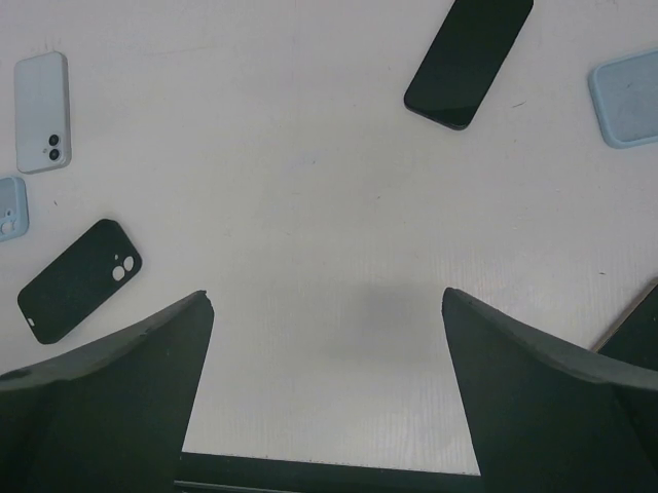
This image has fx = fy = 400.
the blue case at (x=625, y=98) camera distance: 36.4 cm
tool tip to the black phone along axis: 31.3 cm
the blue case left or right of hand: right
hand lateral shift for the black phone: 13.9 cm to the right
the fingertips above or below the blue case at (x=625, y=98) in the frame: below
